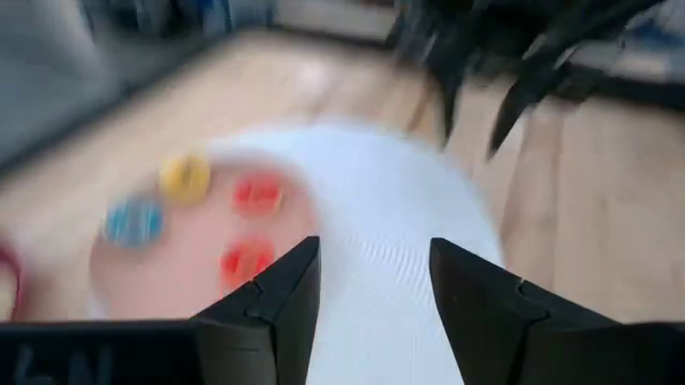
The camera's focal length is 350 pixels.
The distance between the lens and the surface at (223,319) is 0.060 m.
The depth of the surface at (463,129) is 0.475 m.
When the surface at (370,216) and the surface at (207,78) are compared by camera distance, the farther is the surface at (207,78).
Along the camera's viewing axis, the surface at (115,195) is 0.392 m out.
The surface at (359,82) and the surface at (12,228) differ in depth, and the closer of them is the surface at (12,228).
